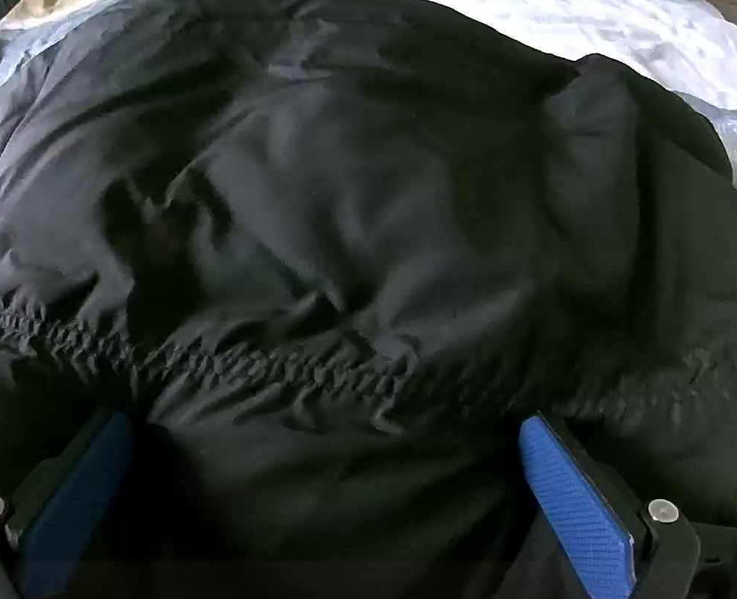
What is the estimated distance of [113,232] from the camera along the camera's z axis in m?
0.111

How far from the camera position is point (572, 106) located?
0.158 metres

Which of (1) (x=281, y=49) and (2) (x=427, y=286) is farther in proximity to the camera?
(1) (x=281, y=49)

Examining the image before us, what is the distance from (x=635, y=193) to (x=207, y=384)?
152 millimetres

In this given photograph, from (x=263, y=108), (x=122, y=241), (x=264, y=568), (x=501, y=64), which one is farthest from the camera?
(x=501, y=64)

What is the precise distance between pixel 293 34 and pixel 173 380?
131mm

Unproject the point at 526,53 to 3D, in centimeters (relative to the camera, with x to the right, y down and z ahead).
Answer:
(7.2, -10.7, 17.2)

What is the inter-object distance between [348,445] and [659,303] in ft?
0.352

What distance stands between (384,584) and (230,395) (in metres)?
0.058

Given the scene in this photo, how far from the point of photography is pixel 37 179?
0.383 feet

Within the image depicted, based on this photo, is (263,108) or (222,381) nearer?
(222,381)

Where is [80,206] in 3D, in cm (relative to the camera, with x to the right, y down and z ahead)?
(-8.4, -2.7, 11.2)

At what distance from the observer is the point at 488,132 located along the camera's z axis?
0.140 meters

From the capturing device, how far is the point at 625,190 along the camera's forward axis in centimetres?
13.9

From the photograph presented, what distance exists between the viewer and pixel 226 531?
0.093 metres

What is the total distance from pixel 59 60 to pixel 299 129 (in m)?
0.123

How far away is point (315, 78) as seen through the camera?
13.8 centimetres

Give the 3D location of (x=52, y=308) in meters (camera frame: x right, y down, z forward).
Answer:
(-0.086, 0.003, 0.103)

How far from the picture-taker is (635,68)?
37.0 centimetres

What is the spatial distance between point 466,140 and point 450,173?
0.062ft

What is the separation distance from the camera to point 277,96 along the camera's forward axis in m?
0.135

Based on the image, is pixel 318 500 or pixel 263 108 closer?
pixel 318 500

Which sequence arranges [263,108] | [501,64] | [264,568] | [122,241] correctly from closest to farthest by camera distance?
[264,568], [122,241], [263,108], [501,64]
